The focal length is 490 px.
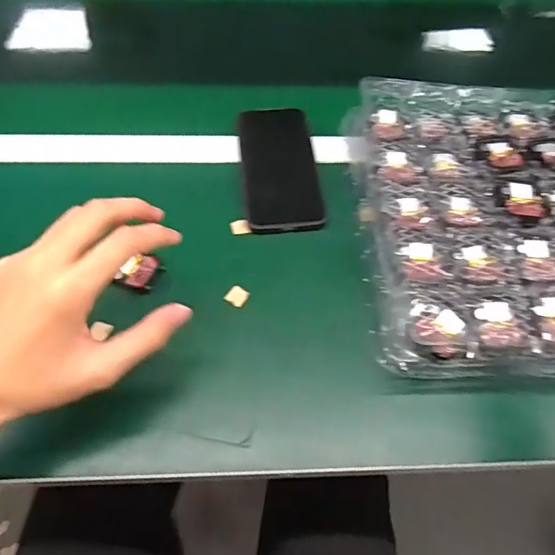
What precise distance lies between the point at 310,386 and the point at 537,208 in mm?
249

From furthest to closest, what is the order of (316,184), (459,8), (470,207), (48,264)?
1. (459,8)
2. (316,184)
3. (470,207)
4. (48,264)

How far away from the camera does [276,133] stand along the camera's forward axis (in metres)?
0.517

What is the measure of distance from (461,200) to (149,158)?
1.034 ft

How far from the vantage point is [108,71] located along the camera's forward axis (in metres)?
1.133

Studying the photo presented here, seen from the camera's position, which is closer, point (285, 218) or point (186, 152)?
point (285, 218)

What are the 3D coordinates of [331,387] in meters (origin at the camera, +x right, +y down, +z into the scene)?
(0.045, 0.089, 0.419)

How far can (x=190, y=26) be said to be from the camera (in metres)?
1.004

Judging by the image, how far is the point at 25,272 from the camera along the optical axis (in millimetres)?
308

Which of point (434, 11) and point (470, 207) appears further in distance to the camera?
point (434, 11)

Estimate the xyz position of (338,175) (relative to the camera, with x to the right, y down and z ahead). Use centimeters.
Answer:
(6.2, -10.4, 49.2)

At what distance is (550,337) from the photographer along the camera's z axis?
0.376m

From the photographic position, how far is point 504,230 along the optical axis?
1.350ft

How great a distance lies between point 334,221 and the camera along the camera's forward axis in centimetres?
46.9

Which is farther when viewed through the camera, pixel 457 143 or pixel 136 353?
pixel 457 143

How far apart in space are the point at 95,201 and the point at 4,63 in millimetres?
971

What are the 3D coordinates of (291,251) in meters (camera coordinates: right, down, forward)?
(0.014, -0.025, 0.461)

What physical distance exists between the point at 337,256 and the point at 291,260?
0.139ft

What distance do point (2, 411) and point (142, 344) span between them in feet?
0.293

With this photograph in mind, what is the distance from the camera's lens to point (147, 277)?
43.4 cm

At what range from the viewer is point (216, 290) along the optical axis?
0.439 meters

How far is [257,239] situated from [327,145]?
0.436ft

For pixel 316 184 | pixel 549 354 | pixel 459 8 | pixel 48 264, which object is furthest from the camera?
pixel 459 8
